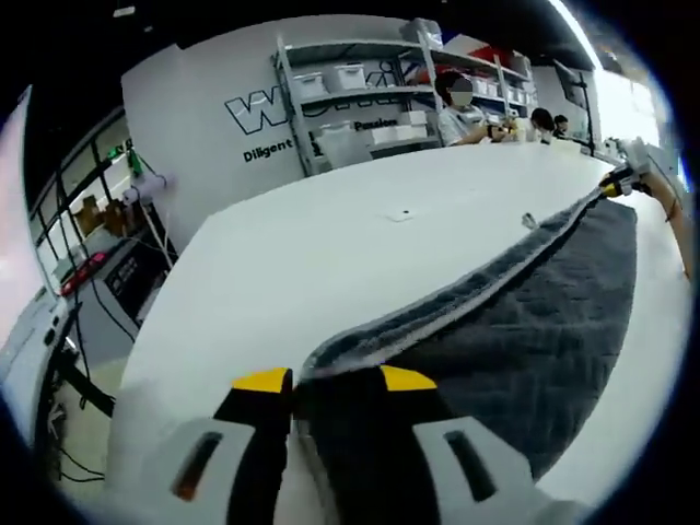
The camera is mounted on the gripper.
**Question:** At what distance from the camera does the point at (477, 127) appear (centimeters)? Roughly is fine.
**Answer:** From the viewpoint of this photo, the point at (477, 127) is 125 centimetres away.

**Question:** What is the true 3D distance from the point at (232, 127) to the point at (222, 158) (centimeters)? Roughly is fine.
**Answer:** Between the point at (232, 127) and the point at (222, 158), the distance is 36 centimetres.

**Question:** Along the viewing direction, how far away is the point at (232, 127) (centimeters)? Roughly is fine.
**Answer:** Seen from the camera, the point at (232, 127) lies at a depth of 197 centimetres.

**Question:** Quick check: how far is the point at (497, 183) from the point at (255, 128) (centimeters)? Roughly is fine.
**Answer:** The point at (255, 128) lies at a distance from the point at (497, 183) of about 251 centimetres.

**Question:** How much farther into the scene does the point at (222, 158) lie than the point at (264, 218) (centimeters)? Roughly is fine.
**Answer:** The front-to-back separation from the point at (264, 218) back to the point at (222, 158) is 150 centimetres.

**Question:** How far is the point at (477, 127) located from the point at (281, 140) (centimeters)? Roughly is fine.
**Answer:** The actual distance between the point at (477, 127) and the point at (281, 140) is close to 200 centimetres.

